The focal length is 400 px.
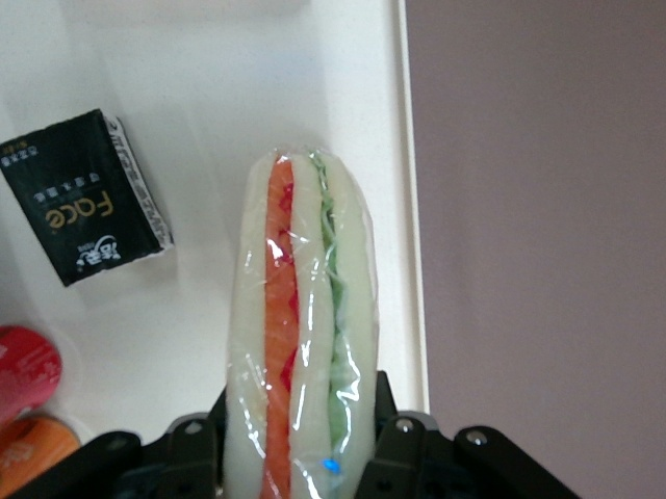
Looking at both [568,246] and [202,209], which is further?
[568,246]

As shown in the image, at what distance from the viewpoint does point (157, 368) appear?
0.765ft

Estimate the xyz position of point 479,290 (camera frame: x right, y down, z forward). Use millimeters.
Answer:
(85, 24, 241)

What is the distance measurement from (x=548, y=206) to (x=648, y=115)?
77 mm

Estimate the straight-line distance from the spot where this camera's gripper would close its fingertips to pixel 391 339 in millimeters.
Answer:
95

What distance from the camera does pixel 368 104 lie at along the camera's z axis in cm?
21.6

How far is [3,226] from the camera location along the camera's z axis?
0.21 meters

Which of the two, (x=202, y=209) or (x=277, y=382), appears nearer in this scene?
(x=277, y=382)

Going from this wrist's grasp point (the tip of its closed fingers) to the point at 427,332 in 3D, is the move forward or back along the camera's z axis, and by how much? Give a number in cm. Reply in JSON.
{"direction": "forward", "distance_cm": 8.9}

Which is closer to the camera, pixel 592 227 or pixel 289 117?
pixel 289 117

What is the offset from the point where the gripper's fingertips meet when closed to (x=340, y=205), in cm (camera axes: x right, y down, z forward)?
(1.1, -7.1, 0.7)

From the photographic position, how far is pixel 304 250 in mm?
149

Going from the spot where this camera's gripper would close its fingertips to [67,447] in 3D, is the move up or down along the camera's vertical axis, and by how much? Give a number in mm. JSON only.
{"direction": "down", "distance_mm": 60}

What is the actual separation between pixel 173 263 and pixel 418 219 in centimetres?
14.1

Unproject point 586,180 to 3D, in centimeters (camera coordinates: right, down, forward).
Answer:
(14.7, -4.1, 23.5)

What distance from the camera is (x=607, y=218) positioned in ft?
0.79

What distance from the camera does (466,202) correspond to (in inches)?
9.11

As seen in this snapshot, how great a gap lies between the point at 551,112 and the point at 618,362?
16.6 cm

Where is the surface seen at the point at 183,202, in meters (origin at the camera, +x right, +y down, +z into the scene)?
(-0.084, -0.026, 0.218)

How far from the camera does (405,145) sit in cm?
22.1

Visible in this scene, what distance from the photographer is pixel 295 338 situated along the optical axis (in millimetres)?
134

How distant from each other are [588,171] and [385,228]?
0.12m

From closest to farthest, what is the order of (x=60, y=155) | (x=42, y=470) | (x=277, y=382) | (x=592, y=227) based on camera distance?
(x=277, y=382) → (x=60, y=155) → (x=42, y=470) → (x=592, y=227)

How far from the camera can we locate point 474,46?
0.22 metres

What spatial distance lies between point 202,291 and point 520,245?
188 millimetres

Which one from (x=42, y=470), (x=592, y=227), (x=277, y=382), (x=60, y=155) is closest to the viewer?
(x=277, y=382)

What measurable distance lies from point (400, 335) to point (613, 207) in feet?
0.49
